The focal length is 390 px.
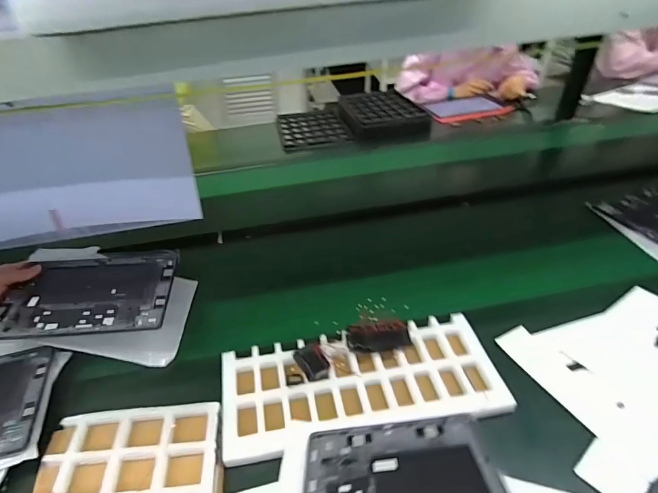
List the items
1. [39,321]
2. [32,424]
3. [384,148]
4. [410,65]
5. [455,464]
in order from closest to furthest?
[455,464] < [32,424] < [39,321] < [384,148] < [410,65]

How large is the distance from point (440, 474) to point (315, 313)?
46.6cm

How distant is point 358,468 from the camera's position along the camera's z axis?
0.365m

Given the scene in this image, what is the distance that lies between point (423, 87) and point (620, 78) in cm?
72.9

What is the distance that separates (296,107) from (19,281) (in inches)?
89.29

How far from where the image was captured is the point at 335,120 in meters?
1.337

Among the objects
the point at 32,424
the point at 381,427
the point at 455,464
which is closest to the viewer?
the point at 455,464

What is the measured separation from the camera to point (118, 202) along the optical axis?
2.260ft

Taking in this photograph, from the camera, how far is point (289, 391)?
0.525 meters

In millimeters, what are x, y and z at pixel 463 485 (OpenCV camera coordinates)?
(110, 198, 332)

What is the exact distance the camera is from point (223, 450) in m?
0.465

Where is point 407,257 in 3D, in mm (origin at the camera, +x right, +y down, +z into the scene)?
(148, 21, 759)

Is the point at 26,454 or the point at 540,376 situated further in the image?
the point at 540,376

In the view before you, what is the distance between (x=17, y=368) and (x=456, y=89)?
1.549m

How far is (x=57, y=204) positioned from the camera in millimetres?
650

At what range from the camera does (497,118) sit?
1.286m

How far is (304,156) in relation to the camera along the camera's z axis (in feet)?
3.917

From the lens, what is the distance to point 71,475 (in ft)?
1.432

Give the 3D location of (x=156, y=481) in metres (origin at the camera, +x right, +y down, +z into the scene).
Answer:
(-0.198, 0.270, 0.429)

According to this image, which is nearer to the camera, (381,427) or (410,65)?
(381,427)

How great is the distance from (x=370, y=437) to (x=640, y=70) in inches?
68.64

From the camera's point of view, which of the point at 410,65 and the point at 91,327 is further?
the point at 410,65

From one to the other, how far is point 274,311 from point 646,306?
626mm
